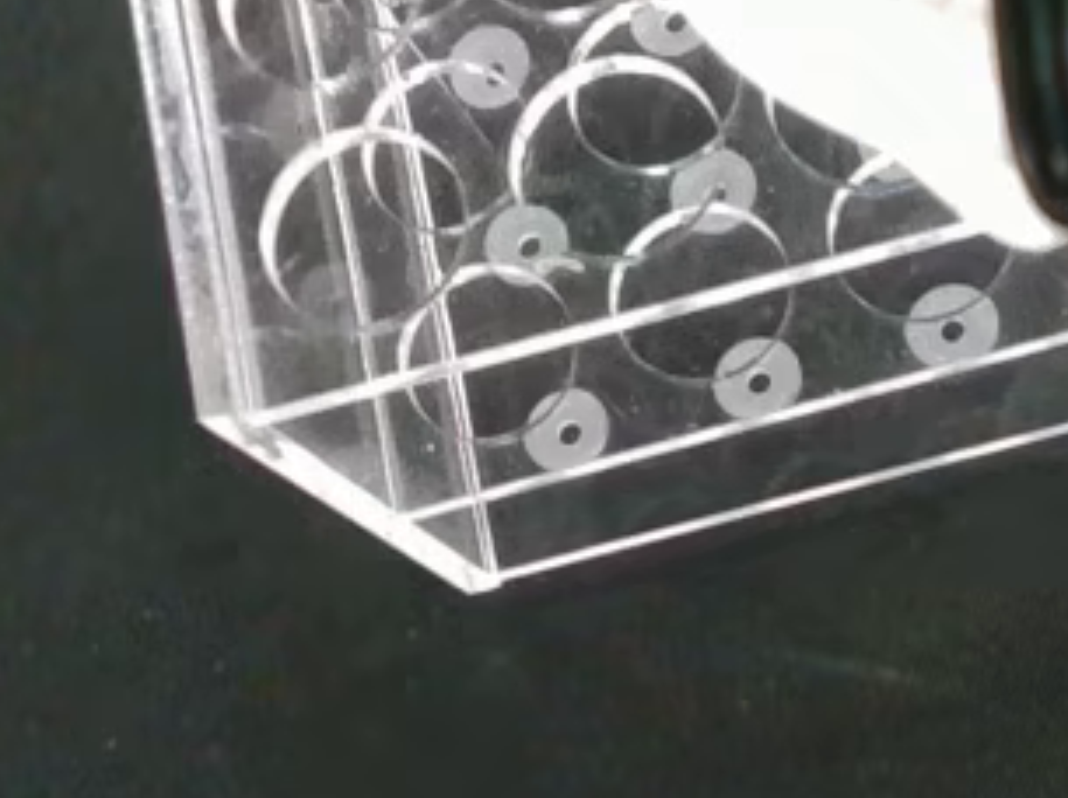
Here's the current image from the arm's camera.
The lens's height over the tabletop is nine inches.
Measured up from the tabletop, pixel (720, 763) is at zero inches.
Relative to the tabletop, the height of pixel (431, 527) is one inch.
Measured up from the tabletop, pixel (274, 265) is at three inches.
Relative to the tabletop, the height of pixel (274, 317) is three inches.
